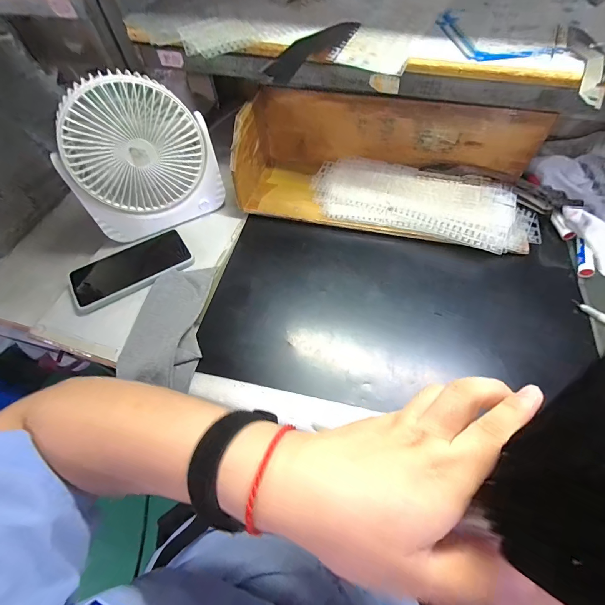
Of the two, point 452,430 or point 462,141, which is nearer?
point 452,430

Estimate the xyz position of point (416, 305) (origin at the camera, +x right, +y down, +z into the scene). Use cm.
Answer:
(15.0, 0.4, 40.3)

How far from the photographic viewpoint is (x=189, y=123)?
412 millimetres

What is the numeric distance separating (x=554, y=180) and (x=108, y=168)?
66.0 centimetres

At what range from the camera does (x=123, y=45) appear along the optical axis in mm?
449

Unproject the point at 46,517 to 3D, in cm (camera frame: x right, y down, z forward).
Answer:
(-16.1, 13.5, 19.3)

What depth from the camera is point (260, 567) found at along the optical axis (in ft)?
1.08

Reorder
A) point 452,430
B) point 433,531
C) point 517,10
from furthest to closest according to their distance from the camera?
point 517,10 → point 452,430 → point 433,531

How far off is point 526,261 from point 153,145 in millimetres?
540

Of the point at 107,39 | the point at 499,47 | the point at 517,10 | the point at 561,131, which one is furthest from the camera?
the point at 561,131

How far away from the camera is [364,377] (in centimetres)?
35.3

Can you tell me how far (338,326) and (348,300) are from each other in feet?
0.14

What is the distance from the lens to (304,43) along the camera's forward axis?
37.4 cm

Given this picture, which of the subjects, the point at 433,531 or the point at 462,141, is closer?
the point at 433,531

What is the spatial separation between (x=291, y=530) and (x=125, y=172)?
453mm

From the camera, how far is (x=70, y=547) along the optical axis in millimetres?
201

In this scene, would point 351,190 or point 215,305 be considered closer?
point 215,305

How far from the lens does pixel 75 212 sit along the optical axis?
0.53 meters

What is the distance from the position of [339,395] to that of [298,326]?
99 mm

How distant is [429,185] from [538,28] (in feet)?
0.64

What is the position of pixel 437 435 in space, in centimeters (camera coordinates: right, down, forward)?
(7.7, 7.6, 17.6)

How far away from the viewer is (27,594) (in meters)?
0.17

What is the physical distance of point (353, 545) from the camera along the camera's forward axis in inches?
6.04
